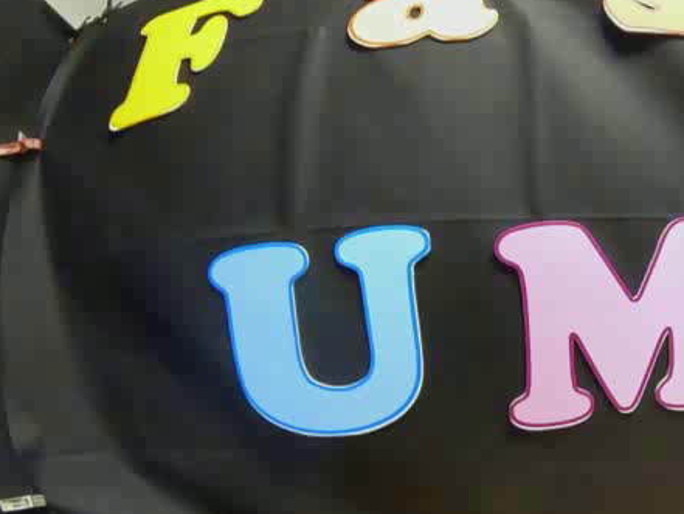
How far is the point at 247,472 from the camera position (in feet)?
2.35

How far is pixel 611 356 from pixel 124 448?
2.592 ft

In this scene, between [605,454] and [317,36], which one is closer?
[605,454]

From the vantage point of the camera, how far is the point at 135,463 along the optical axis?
737mm

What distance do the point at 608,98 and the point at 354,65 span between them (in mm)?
371

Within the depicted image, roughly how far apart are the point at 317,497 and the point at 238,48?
0.82m

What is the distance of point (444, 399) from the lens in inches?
25.09

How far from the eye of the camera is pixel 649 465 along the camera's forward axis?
529 mm

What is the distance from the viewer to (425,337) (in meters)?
0.65

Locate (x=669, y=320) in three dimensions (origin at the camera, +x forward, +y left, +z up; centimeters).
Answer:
(54.3, -42.4, -8.6)

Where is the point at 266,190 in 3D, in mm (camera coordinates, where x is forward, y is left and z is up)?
(718, 115, 109)

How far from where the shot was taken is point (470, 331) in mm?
631

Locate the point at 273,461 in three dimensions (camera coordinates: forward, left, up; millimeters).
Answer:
(708, 126, -339)

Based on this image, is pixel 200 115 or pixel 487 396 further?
pixel 200 115

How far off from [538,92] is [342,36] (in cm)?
32.1

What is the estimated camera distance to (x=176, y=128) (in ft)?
2.58

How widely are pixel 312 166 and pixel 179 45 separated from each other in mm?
427

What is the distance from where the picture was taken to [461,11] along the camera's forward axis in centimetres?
66.8

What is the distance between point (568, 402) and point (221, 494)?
0.57 metres

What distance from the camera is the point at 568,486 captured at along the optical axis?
22.39 inches
